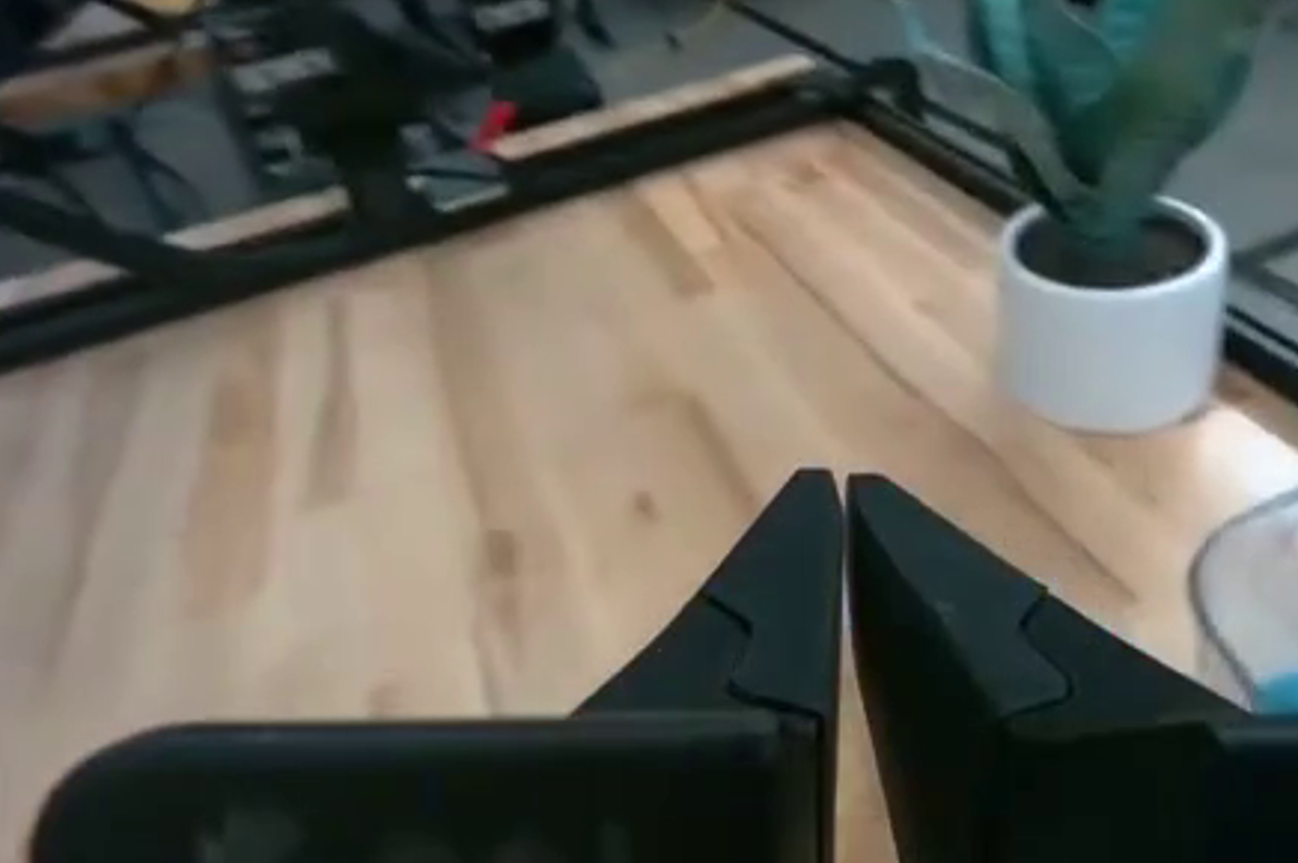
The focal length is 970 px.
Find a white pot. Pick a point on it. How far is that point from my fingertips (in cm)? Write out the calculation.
Where the fingertips would meet: pixel (865, 518), depth ≈ 10.9 cm
White pot: pixel (1105, 349), depth ≈ 40.8 cm
Forward = object depth − fingertip depth = 40.8 − 10.9 = 29.9 cm
Right of the fingertips ≈ 13.1 cm
Down from the fingertips ≈ -2.0 cm
Total distance = √(forward² + right² + down²) = √(29.9² + 13.1² + (-2.0)²) = 32.7 cm
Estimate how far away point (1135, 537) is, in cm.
38.1
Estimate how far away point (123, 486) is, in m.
0.518
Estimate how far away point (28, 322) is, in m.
0.677
